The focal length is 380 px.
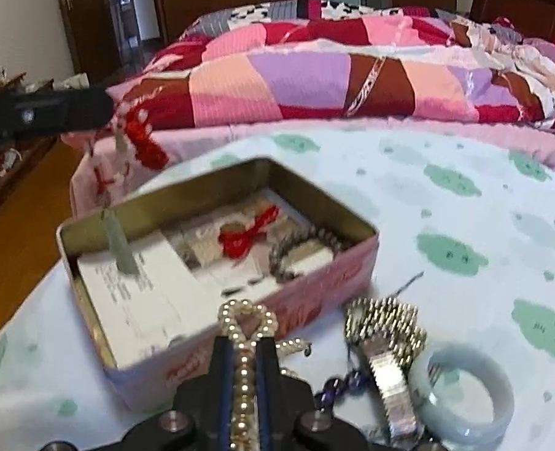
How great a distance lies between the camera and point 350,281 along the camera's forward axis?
10.01 inches

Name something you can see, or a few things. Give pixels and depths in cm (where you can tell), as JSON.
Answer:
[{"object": "bead bracelet", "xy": [299, 239]}, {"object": "red-corded jade pendant", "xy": [122, 252]}, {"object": "red knot ornament", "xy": [245, 236], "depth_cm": 30.9}, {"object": "pale jade bangle", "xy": [466, 402]}, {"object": "open pink tin box", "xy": [153, 381], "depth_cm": 17.9}, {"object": "pearl necklace", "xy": [245, 325]}]

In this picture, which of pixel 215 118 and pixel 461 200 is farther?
pixel 215 118

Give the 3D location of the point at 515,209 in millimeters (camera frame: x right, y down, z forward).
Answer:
(251, -21, 339)

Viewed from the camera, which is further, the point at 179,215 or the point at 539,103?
the point at 539,103

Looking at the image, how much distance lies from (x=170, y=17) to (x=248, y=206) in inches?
127.51

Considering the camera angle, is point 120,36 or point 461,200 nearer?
point 461,200

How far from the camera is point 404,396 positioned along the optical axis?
181 millimetres

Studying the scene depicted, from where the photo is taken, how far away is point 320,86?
0.87 metres

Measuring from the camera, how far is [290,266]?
29.1cm

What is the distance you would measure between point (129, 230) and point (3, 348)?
144mm

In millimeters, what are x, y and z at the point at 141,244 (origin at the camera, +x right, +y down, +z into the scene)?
(-116, 16, 307)

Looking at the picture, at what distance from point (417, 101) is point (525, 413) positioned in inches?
33.65

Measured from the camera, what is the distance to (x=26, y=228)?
1399mm

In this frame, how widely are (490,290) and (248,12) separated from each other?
76.74 inches

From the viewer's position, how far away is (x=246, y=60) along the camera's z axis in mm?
910

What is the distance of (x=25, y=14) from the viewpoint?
6.660 feet

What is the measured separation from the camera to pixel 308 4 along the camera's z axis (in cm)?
187.2
